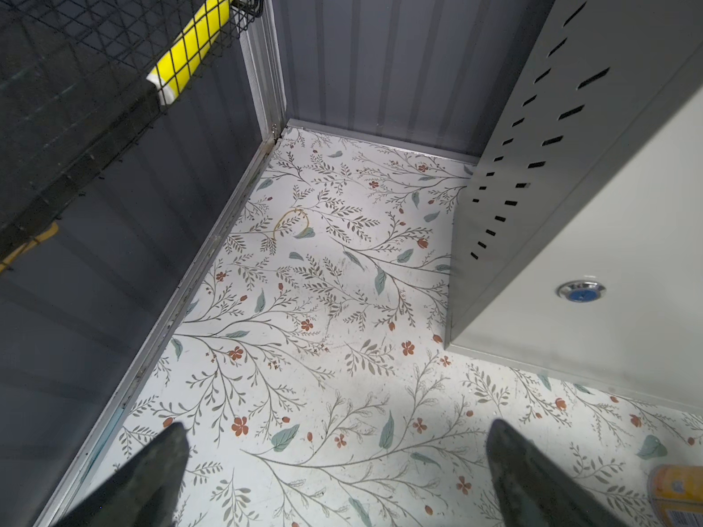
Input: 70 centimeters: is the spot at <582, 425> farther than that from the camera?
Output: No.
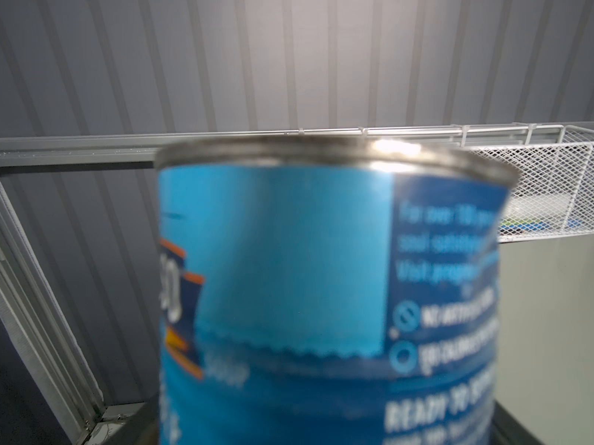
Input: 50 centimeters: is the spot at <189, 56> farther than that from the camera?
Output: No.
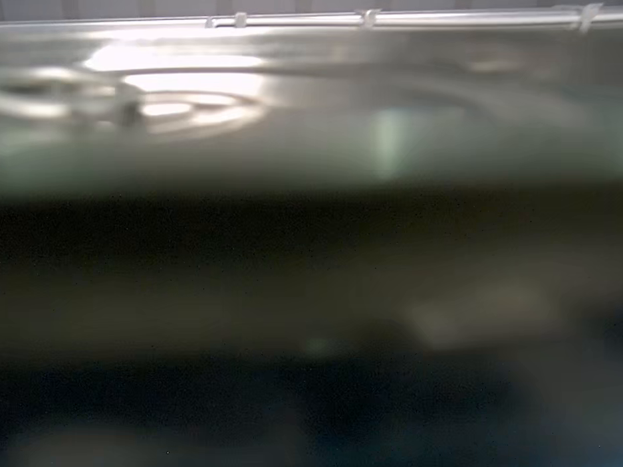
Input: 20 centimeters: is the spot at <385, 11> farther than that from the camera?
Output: Yes.
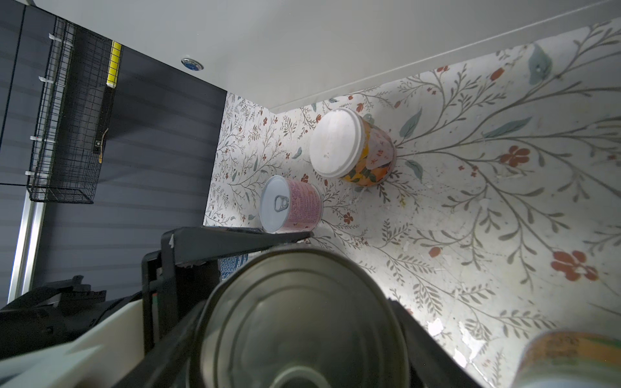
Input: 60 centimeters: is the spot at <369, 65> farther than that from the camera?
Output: No.
